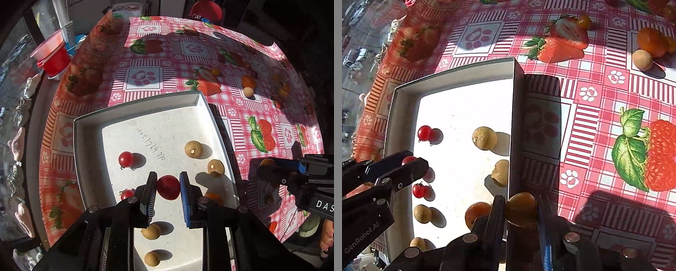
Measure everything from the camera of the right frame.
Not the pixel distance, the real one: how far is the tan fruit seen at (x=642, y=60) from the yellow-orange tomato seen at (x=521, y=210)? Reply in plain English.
The segment joining the tan fruit seen at (x=642, y=60) and the yellow-orange tomato seen at (x=521, y=210) has a length of 7.5 inches.
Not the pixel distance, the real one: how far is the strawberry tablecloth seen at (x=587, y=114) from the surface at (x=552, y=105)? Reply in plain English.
The segment joining the strawberry tablecloth seen at (x=587, y=114) and the surface at (x=552, y=105) has a length of 1.5 inches.
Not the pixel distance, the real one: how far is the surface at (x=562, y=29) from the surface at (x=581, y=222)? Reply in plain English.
The segment joining the surface at (x=562, y=29) and the surface at (x=581, y=222) has a length of 9.2 inches.
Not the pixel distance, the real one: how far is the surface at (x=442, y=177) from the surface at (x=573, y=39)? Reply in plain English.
The segment joining the surface at (x=442, y=177) and the surface at (x=573, y=39) has a length of 9.6 inches.
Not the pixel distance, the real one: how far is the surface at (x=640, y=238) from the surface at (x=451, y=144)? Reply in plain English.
The segment joining the surface at (x=640, y=238) and the surface at (x=451, y=144) has a length of 9.8 inches.
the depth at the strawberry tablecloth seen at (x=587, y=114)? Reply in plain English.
The camera is separated from the strawberry tablecloth seen at (x=587, y=114) by 7.5 inches.
